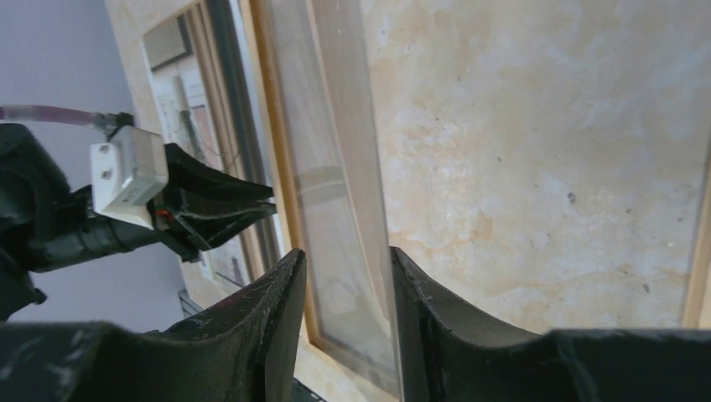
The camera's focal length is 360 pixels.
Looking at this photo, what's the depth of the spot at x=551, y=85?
The depth is 19 cm.
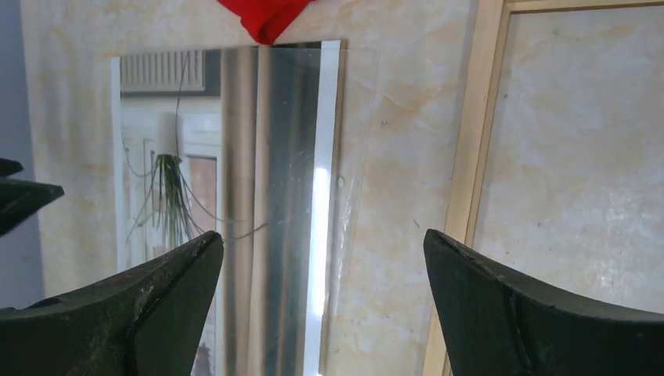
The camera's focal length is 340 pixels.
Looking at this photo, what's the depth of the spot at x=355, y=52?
The depth is 27 cm.
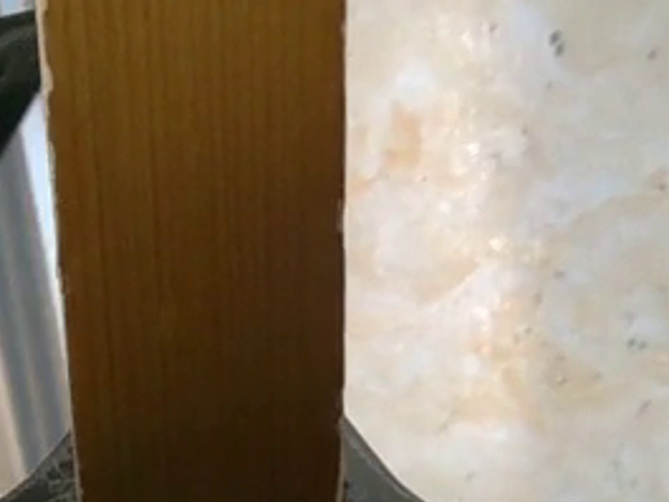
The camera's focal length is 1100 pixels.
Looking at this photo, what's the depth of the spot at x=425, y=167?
The depth is 33 cm.
